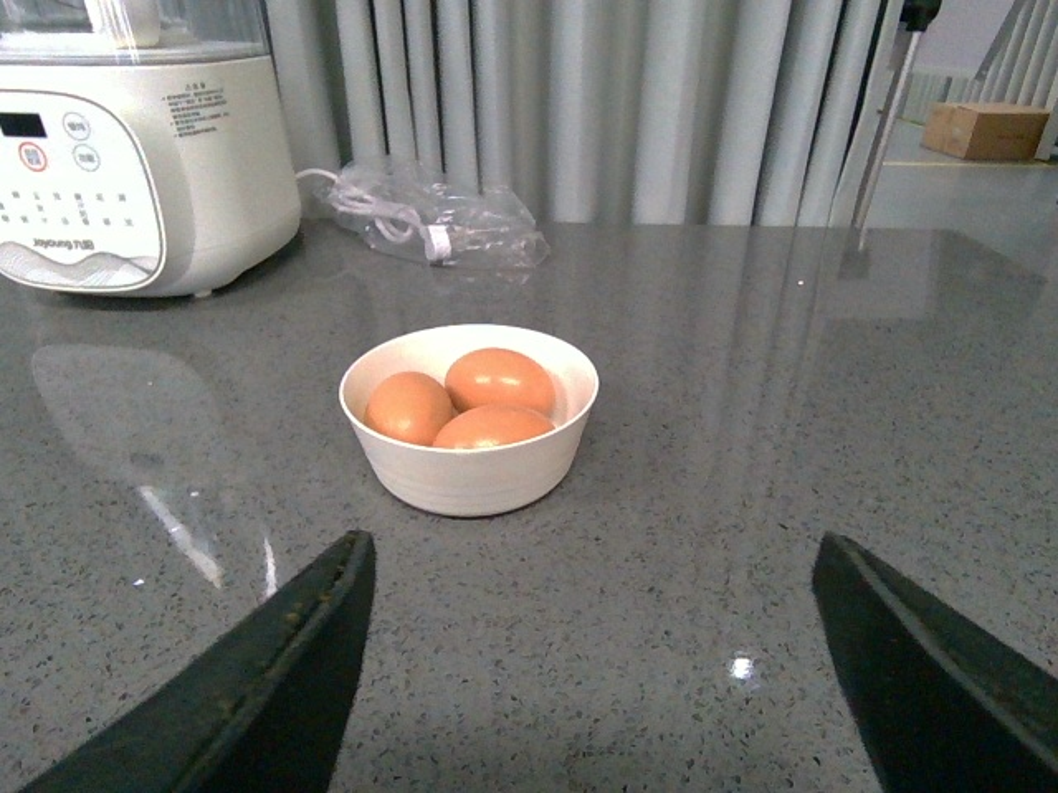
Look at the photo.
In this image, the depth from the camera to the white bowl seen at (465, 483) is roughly 26.9 centimetres.
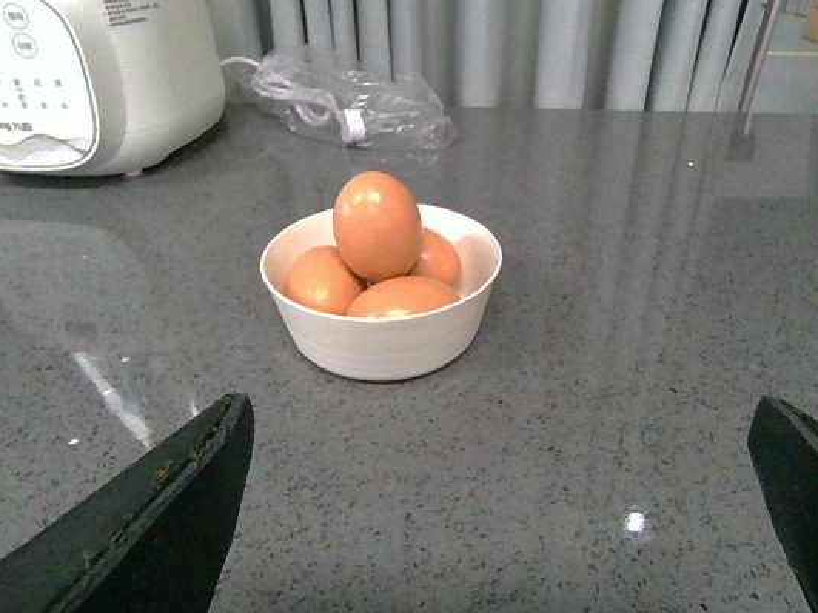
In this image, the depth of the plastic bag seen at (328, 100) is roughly 61.8 centimetres.
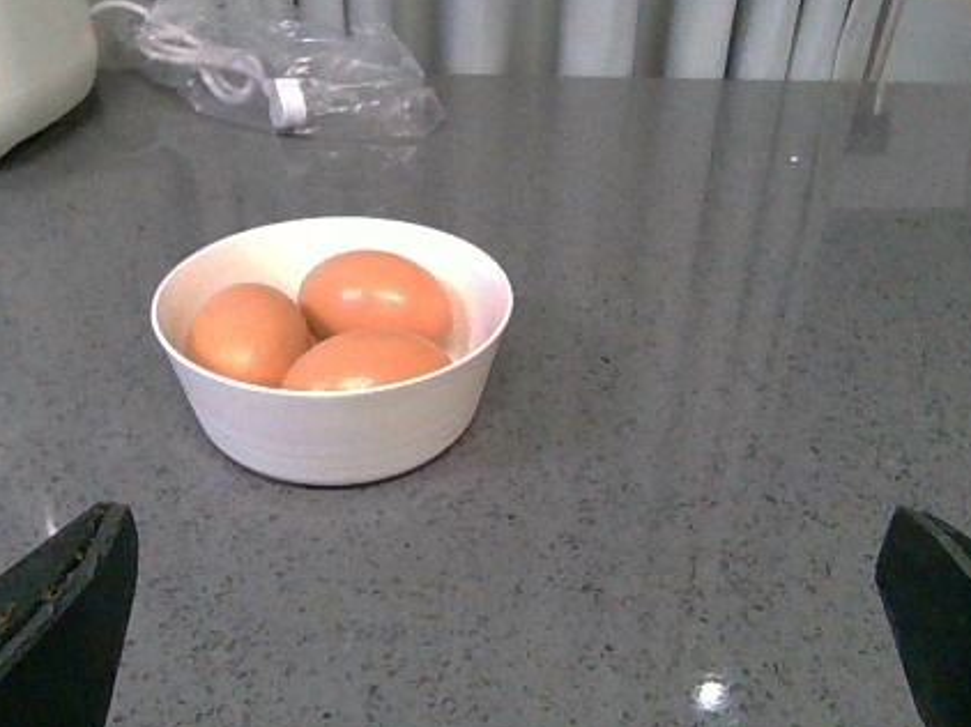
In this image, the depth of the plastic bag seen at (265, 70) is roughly 58.6 centimetres.
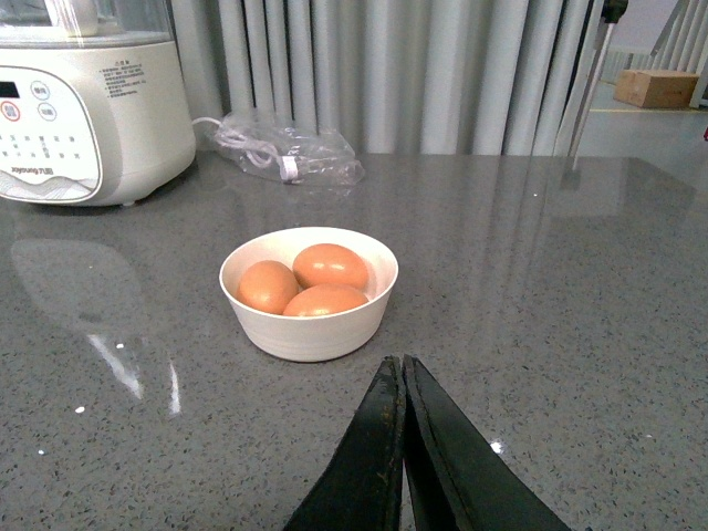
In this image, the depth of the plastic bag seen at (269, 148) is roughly 59.5 centimetres.
